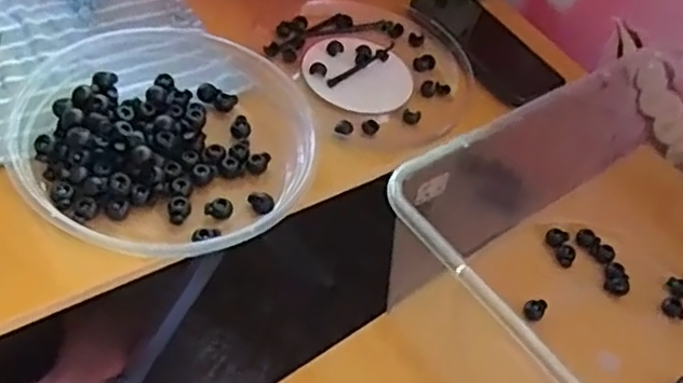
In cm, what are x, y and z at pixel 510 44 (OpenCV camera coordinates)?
(19.3, -16.7, 78.7)

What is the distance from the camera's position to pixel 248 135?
1.790 ft

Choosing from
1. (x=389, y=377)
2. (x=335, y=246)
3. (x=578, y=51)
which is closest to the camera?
(x=389, y=377)

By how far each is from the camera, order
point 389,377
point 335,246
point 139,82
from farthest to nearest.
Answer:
point 335,246
point 139,82
point 389,377

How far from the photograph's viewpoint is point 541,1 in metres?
0.801

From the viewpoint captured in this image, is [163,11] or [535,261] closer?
[535,261]

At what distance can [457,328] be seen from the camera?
49.5cm

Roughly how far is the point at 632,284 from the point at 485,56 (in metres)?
0.346

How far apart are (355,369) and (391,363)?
2.6cm

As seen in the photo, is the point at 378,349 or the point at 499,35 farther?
the point at 499,35

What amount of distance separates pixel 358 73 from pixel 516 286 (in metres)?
0.233

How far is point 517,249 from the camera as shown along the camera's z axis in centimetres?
58.3

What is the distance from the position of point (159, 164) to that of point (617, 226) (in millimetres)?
396

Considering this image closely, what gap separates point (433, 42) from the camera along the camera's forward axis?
2.271ft

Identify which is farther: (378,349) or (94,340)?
(94,340)

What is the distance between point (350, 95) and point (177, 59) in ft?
0.502

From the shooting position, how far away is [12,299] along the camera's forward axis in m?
0.428

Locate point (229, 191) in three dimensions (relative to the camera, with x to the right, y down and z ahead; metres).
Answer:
(-0.082, 0.000, 0.514)

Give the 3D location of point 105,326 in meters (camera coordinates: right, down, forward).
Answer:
(-0.288, 0.165, 0.852)

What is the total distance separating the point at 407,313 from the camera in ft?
1.647

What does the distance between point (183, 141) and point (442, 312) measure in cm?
22.8

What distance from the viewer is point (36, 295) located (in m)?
0.433

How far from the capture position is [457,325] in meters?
0.497
